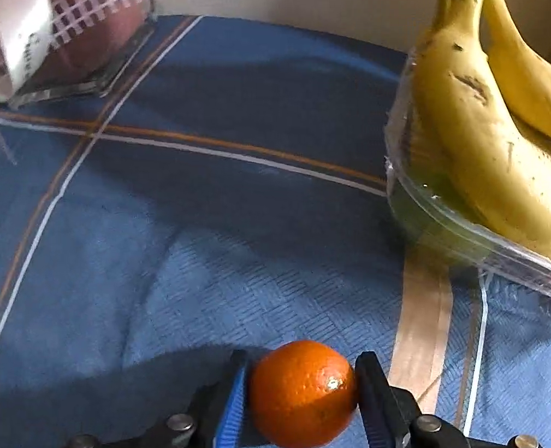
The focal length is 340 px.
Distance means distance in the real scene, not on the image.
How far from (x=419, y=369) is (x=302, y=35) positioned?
26.2cm

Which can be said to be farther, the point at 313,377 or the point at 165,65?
the point at 165,65

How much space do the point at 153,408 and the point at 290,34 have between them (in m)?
0.279

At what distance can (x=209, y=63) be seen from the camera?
0.226m

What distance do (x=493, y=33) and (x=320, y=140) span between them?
11.1 cm

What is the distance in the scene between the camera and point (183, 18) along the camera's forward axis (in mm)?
268

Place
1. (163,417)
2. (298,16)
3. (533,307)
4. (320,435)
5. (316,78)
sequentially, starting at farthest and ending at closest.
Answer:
(298,16) → (316,78) → (533,307) → (163,417) → (320,435)

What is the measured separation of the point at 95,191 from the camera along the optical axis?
0.540 feet

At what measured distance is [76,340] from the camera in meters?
0.125

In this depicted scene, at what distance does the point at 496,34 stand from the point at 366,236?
11.2 cm

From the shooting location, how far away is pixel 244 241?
152 millimetres

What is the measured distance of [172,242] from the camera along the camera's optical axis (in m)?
0.150

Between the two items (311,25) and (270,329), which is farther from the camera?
(311,25)

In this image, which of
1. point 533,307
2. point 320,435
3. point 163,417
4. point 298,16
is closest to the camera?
point 320,435

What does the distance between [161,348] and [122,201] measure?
7.9 centimetres

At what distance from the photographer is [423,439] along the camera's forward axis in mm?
61

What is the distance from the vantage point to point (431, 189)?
10.7cm

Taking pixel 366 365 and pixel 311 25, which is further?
pixel 311 25

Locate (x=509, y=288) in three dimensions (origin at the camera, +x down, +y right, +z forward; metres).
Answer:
(0.030, 0.123, 0.143)

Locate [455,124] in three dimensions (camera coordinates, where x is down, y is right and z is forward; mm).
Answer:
(-34, 57, 94)

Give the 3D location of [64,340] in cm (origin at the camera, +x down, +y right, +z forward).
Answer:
(4.9, -9.7, 12.4)

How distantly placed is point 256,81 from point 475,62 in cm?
15.2

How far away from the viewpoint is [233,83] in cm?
21.2
